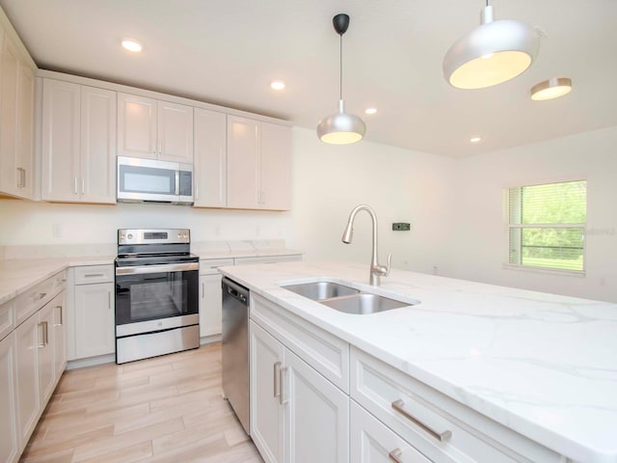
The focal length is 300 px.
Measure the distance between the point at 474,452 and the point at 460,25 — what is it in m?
2.36

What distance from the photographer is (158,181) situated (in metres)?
2.85

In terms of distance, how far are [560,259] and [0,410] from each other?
6.06 m

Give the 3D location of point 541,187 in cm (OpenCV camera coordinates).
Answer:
(370, -70, 476)

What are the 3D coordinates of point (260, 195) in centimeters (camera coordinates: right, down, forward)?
(-55, -42, 344)

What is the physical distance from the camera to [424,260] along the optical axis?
212 inches

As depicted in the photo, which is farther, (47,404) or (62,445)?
(47,404)

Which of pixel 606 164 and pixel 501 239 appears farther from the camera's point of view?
pixel 501 239

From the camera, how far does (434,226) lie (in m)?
5.50

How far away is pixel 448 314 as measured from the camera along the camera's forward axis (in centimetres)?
102

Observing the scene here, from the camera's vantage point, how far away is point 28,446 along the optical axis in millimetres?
1625

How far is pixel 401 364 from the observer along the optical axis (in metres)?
0.68

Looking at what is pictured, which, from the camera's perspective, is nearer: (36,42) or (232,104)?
(36,42)

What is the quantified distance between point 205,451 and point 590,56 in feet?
12.5

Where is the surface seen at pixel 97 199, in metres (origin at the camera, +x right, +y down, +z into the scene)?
(-1.86, -0.29, 2.64)

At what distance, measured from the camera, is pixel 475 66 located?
1208 mm

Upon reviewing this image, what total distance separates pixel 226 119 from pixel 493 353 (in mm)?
3197

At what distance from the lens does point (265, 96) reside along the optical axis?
10.0 feet

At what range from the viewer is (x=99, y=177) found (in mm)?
2643

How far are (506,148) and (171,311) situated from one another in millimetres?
5507

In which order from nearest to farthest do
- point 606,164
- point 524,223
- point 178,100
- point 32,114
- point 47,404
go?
point 47,404
point 32,114
point 178,100
point 606,164
point 524,223

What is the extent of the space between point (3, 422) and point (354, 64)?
2.96 meters

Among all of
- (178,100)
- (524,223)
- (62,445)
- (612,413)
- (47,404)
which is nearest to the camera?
(612,413)
